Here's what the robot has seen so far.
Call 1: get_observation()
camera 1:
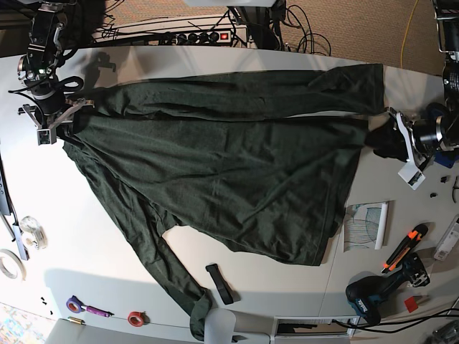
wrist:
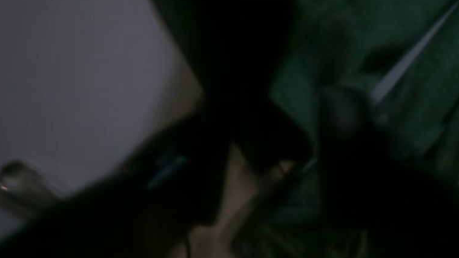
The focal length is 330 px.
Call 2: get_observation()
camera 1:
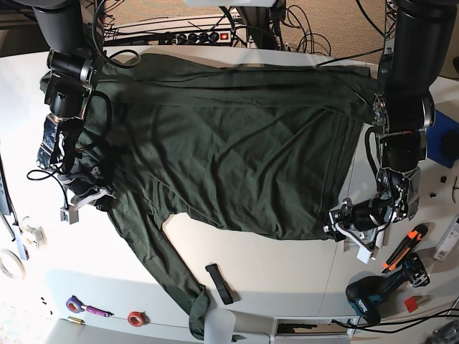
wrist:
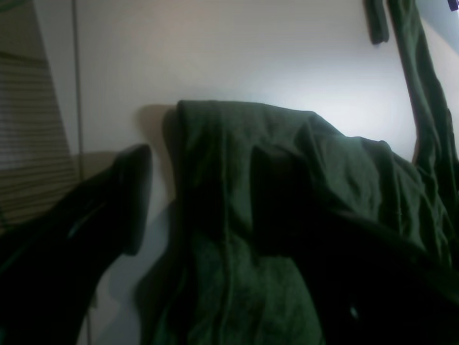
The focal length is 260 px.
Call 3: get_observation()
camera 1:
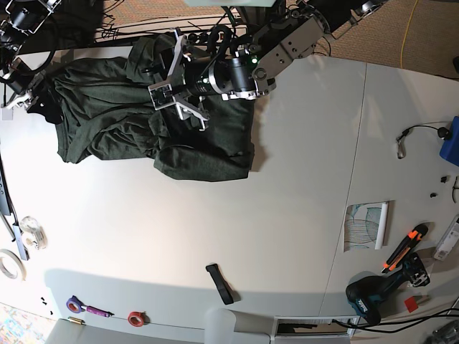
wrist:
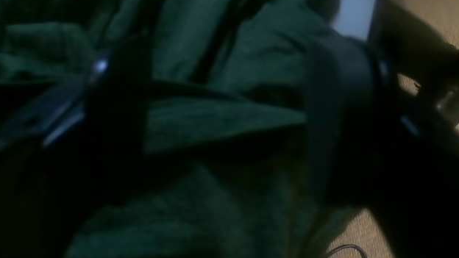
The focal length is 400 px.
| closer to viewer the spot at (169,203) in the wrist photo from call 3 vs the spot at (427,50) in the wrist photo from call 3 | the spot at (169,203) in the wrist photo from call 3 |
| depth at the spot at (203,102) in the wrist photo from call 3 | 19 centimetres |
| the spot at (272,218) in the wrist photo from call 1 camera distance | 18 centimetres |
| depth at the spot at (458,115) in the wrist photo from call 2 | 53 centimetres |
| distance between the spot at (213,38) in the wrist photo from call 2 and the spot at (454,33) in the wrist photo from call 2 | 63 centimetres |
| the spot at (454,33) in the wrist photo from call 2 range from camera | 54 centimetres |
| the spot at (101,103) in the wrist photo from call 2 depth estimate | 11 centimetres |
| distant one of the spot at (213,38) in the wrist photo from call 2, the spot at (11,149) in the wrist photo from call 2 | the spot at (213,38) in the wrist photo from call 2 |
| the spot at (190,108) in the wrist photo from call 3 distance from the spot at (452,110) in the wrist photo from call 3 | 102 centimetres |
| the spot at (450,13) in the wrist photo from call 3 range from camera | 113 centimetres |
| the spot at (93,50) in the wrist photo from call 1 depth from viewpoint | 18 centimetres |
